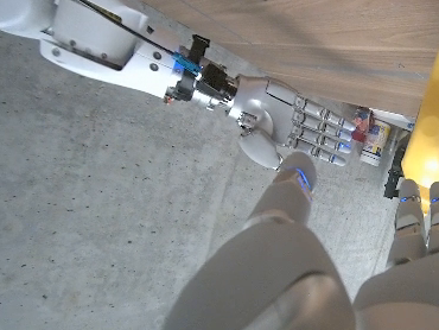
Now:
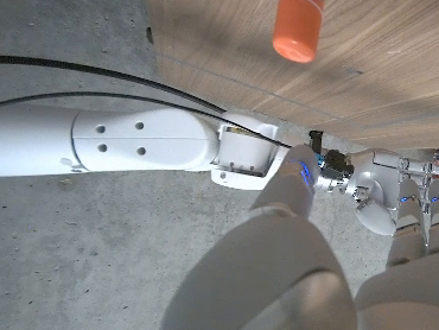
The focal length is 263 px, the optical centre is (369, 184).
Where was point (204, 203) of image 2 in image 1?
[58, 101]
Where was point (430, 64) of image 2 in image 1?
[333, 16]
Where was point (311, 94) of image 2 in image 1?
[212, 4]
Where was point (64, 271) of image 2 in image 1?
out of view
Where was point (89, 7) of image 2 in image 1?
out of view
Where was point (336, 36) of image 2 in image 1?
out of view
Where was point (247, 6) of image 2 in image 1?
out of view
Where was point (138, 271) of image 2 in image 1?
out of view
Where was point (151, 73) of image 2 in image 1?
out of view
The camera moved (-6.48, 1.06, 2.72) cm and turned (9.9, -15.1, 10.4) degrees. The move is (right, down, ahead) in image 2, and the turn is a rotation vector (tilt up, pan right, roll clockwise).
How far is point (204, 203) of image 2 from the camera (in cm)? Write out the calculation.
Same point in image 1: (58, 101)
Lens distortion: small, but non-square pixels can throw off triangulation
Depth ≈ 73.5 cm
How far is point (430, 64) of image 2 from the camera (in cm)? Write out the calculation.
Same point in image 1: (333, 16)
Lens distortion: small, but non-square pixels can throw off triangulation
Depth ≈ 35.9 cm
